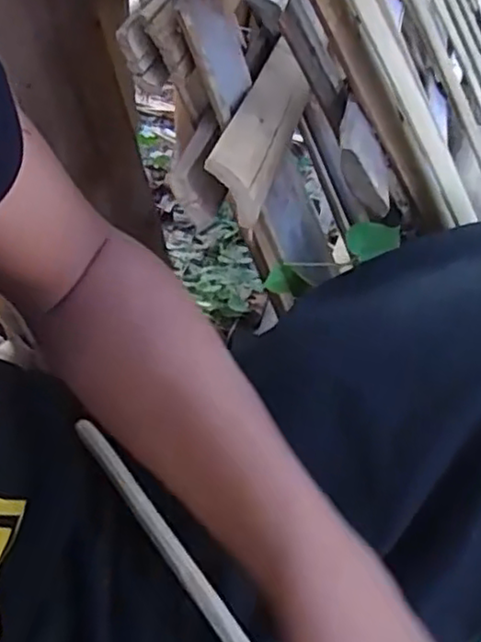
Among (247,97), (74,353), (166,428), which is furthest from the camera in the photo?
(247,97)

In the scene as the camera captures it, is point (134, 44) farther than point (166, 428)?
Yes

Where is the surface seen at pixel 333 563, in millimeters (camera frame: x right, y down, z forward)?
(31, 78, 240)

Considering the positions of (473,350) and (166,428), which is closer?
(166,428)

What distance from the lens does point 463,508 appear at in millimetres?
368

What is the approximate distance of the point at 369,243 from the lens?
43.0 centimetres

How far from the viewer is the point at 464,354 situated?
0.36m

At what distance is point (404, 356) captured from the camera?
374mm

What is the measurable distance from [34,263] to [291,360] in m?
0.17

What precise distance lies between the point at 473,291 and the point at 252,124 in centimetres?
16.2

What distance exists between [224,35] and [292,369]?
0.22m

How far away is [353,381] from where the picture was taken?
15.30 inches

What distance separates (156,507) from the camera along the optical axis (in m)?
0.41

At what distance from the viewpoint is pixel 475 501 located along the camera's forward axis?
36.6 cm

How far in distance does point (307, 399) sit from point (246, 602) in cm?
10.8

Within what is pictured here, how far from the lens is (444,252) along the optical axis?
386mm

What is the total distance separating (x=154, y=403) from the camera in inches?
11.62

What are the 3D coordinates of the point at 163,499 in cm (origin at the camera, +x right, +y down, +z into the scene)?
(-4.4, 9.9, 41.0)

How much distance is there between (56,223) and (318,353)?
6.86 inches

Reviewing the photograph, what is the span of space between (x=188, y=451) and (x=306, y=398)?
0.432 feet

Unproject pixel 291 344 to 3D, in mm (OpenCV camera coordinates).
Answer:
(31, 12, 419)

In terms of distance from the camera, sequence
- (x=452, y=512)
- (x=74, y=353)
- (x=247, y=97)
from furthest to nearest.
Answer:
(x=247, y=97), (x=452, y=512), (x=74, y=353)

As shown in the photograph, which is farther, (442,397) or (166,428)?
(442,397)
